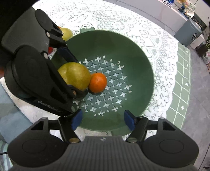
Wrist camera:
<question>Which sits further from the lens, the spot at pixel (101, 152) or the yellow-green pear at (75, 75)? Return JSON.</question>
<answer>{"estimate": "yellow-green pear at (75, 75)"}</answer>
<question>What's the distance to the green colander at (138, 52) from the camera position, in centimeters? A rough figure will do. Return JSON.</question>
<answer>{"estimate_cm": 19}</answer>
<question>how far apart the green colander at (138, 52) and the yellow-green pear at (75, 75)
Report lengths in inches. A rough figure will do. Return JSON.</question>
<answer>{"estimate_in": 5}</answer>
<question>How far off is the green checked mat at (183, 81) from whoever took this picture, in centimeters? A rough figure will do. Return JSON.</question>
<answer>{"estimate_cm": 28}</answer>
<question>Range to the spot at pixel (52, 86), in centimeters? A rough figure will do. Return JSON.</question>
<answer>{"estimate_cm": 8}</answer>
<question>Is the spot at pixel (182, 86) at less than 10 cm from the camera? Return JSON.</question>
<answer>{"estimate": false}</answer>
